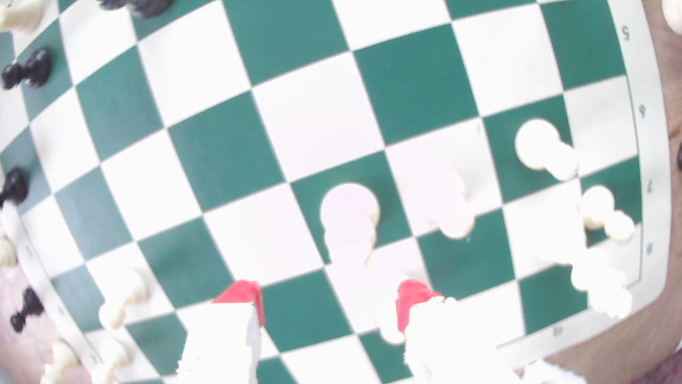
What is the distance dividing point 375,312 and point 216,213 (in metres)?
0.078

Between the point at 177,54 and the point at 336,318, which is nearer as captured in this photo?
the point at 177,54

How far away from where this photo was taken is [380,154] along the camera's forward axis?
161 mm

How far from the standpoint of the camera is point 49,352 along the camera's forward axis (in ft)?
0.647

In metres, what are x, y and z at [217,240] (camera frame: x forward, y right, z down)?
(0.170, -0.057, 0.016)

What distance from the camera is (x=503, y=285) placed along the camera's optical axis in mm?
182

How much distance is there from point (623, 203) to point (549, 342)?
81 millimetres

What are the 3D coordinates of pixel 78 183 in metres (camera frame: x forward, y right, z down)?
(0.160, -0.127, -0.008)

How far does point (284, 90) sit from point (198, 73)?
0.112 feet

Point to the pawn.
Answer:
(348, 218)

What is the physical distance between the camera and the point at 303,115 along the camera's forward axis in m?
0.155

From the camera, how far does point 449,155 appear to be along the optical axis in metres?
0.161

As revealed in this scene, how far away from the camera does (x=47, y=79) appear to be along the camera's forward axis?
0.463ft

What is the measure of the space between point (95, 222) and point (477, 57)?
17.6cm

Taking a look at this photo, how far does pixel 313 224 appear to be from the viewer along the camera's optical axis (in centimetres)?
16.9

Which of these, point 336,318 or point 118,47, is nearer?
point 118,47

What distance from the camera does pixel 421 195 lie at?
164 mm
